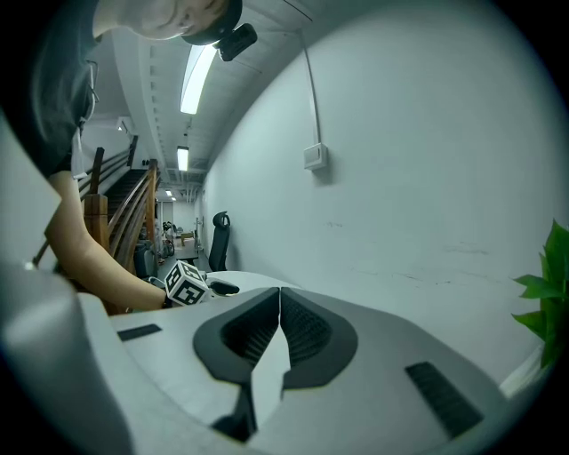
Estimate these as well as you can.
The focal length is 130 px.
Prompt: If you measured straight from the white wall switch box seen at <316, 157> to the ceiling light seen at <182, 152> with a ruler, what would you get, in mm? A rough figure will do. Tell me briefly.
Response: Around 2540 mm, point to point.

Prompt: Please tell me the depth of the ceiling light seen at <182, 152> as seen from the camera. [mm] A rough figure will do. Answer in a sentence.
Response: The camera is 1847 mm from the ceiling light seen at <182, 152>.

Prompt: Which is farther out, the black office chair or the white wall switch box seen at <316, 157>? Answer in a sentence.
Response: The farther one is the black office chair.

